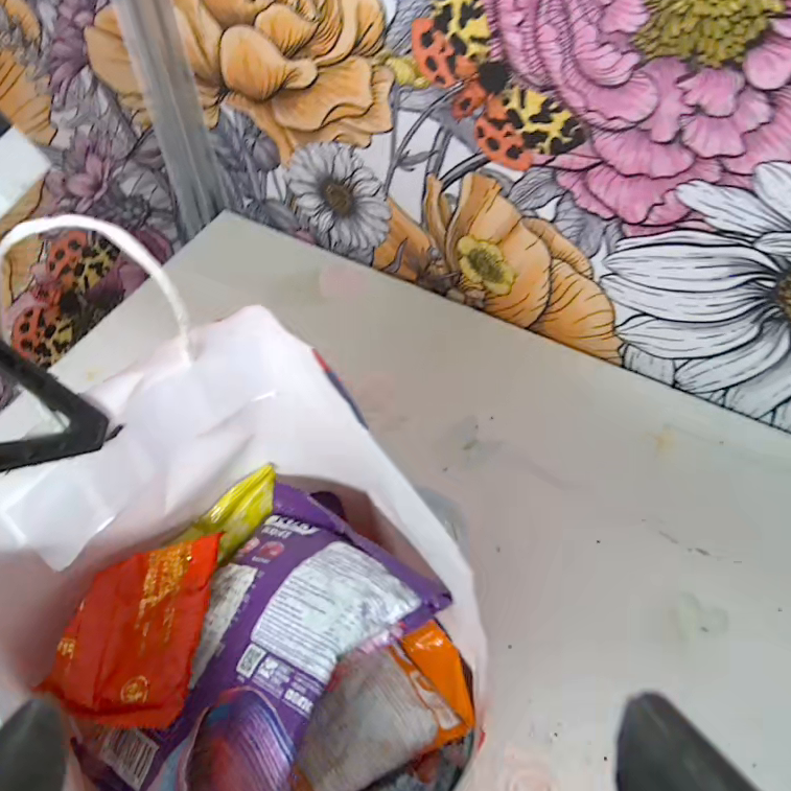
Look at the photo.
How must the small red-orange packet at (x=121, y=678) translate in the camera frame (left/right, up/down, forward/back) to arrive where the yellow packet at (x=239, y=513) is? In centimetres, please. right 3.9 centimetres / up 4.6 centimetres / forward 8.9 centimetres
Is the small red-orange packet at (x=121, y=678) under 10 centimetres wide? yep
